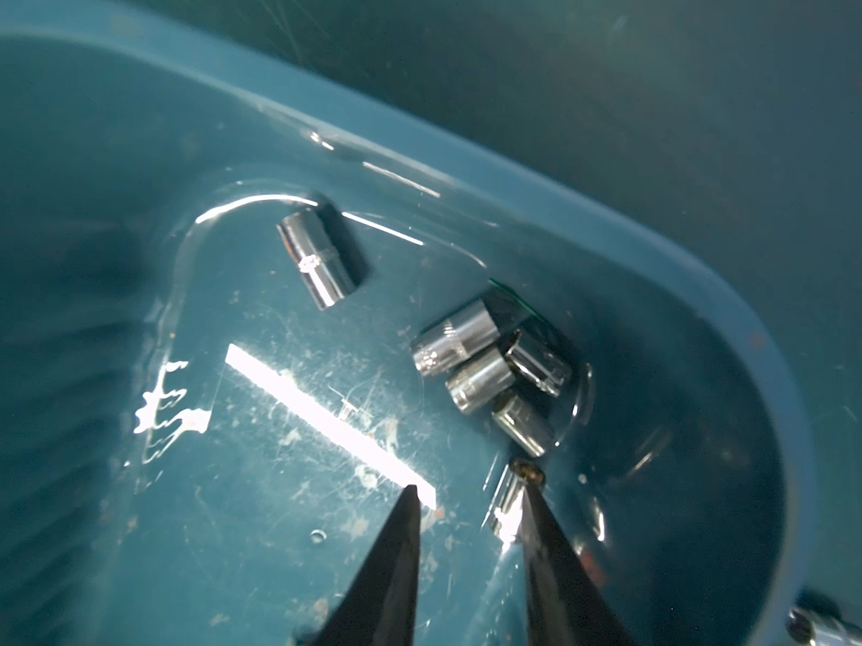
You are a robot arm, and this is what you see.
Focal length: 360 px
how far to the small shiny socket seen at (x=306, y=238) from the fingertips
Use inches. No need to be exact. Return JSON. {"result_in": 3}
